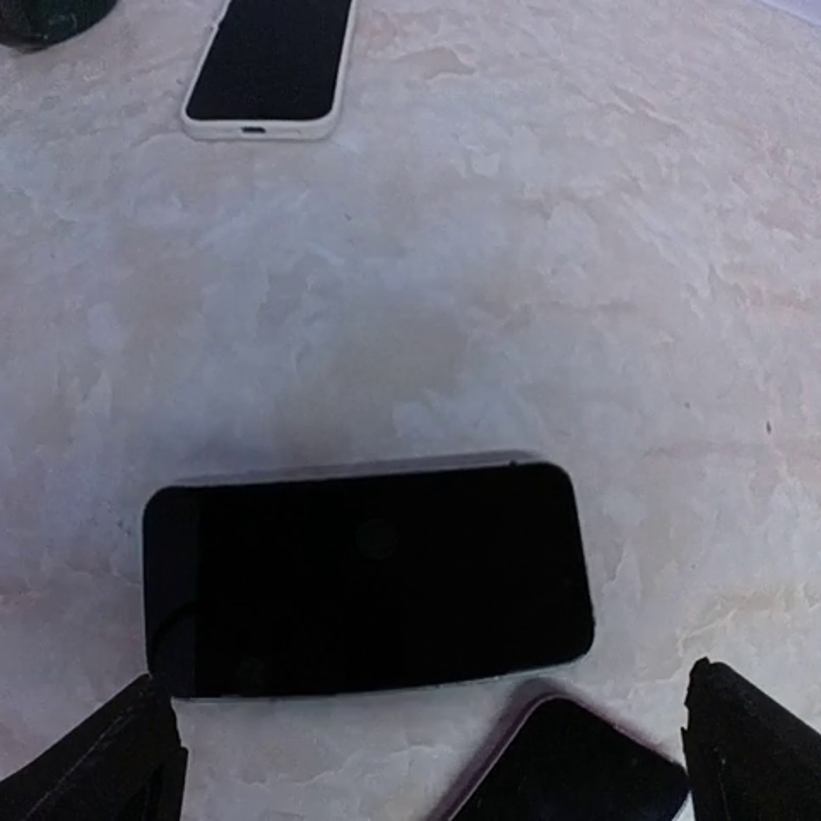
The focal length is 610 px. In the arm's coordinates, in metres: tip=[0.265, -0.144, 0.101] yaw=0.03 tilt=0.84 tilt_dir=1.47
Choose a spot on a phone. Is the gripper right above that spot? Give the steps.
Phone: pixel (272, 69)
Where the gripper would land: (391, 679)
Error right in the picture ≈ -0.060 m
Error up in the picture ≈ 0.269 m
Picture right, in the arm's axes = (cos(yaw), sin(yaw)) = (cos(0.03), sin(0.03)) = (1.000, 0.030)
Picture up, in the arm's axes = (-sin(yaw), cos(yaw)) = (-0.030, 1.000)
Move = error right × picture right + error up × picture up = -0.060 × (1.000, 0.030) + 0.269 × (-0.030, 1.000) = (-0.068, 0.267) m
New position = tip + move = (0.265, -0.144) + (-0.068, 0.267) = (0.197, 0.123) m
Distance to move = √((-0.068)² + 0.267²) = 0.276 m
Lined up (within 0.02 m)? 0.276 ≥ 0.02, so no
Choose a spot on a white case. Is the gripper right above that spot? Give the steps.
White case: pixel (223, 129)
Where the gripper would land: (391, 679)
Error right in the picture ≈ -0.078 m
Error up in the picture ≈ 0.225 m
Picture right, in the arm's axes = (cos(yaw), sin(yaw)) = (cos(0.03), sin(0.03)) = (1.000, 0.030)
Picture up, in the arm's axes = (-sin(yaw), cos(yaw)) = (-0.030, 1.000)
Move = error right × picture right + error up × picture up = -0.078 × (1.000, 0.030) + 0.225 × (-0.030, 1.000) = (-0.085, 0.223) m
New position = tip + move = (0.265, -0.144) + (-0.085, 0.223) = (0.180, 0.079) m
Distance to move = √((-0.085)² + 0.223²) = 0.239 m
Lined up (within 0.02 m)? 0.239 ≥ 0.02, so no
